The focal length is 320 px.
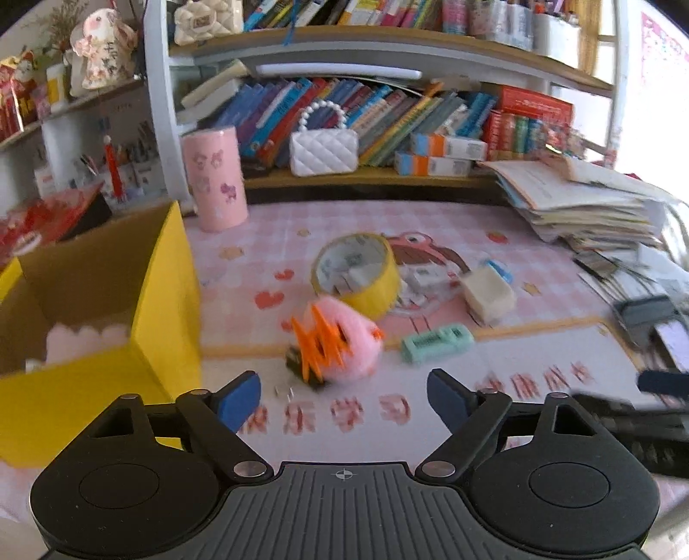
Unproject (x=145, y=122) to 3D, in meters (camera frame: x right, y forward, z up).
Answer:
(-0.522, 0.628, 0.457)

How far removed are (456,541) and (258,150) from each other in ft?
2.199

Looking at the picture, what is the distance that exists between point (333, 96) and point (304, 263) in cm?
36.7

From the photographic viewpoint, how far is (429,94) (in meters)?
0.520

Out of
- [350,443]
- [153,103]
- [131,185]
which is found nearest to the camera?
[350,443]

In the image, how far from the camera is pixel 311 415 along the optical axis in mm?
235

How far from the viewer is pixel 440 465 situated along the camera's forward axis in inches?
2.40

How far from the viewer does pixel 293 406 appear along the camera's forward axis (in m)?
0.242

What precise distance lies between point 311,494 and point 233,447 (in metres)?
0.025

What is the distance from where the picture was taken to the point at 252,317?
1.060ft

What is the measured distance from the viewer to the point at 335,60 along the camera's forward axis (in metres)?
0.536

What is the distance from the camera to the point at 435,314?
0.327 metres

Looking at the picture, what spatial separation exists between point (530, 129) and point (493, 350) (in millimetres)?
623

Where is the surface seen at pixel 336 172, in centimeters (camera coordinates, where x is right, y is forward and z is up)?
(-1.6, 57.0, 23.3)

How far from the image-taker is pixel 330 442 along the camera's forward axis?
21.7 centimetres

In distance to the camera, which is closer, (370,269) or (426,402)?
(426,402)

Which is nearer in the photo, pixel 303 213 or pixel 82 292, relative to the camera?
pixel 82 292

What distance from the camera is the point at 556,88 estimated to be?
0.621m

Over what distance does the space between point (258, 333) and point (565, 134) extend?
0.733m

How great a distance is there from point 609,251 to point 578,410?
20.83 inches

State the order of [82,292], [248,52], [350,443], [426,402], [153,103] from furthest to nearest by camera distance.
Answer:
[248,52]
[153,103]
[82,292]
[426,402]
[350,443]

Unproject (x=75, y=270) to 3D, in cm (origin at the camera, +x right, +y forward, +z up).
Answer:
(-31.0, 27.0, 3.1)

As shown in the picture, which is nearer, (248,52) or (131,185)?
(248,52)
